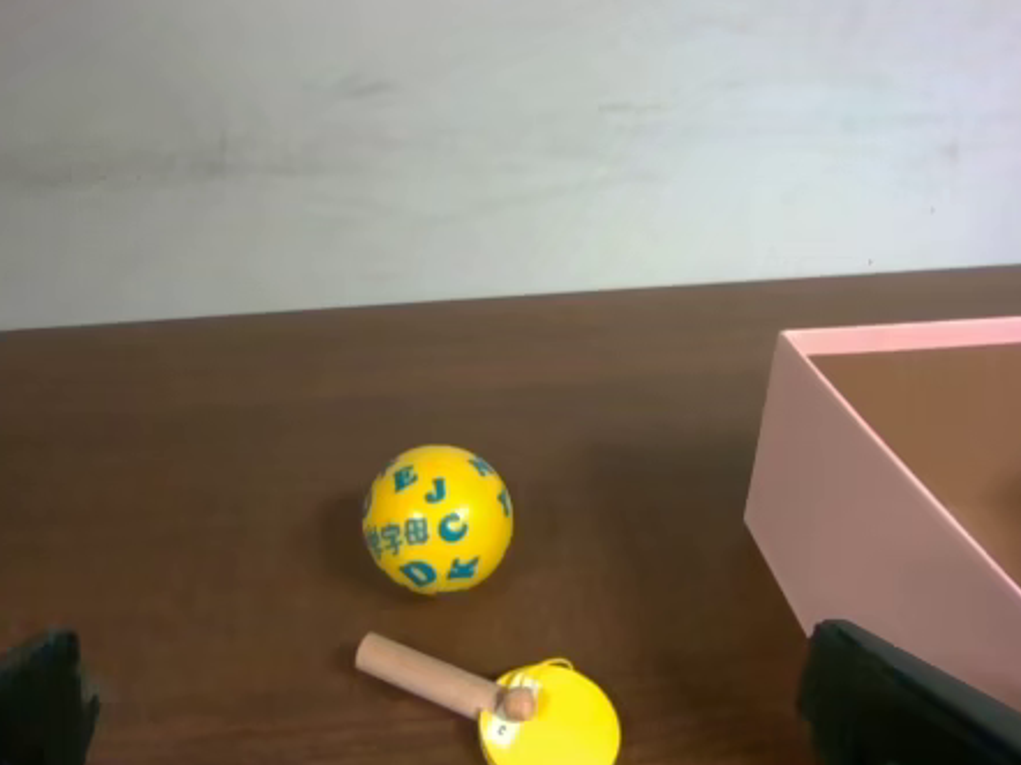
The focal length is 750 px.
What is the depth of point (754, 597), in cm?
32.7
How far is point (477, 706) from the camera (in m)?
0.272
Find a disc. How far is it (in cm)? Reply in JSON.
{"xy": [550, 754], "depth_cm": 25.6}
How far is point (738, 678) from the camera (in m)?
0.292
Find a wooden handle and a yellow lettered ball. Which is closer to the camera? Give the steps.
Wooden handle: pixel (391, 662), depth ≈ 28.7 cm
Yellow lettered ball: pixel (437, 504), depth ≈ 32.1 cm
Comparison: 28.7 < 32.1
Closer to the camera: wooden handle
